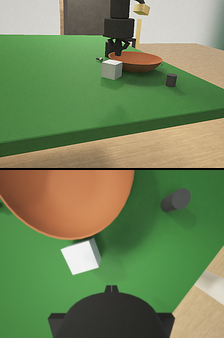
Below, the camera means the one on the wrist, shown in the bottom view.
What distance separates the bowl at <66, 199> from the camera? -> 0.163 m.
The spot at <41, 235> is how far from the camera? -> 0.183 m.
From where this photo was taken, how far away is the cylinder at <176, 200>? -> 0.141 m.
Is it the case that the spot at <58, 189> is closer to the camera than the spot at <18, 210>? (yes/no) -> No.
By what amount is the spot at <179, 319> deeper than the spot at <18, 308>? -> 1.033 m.
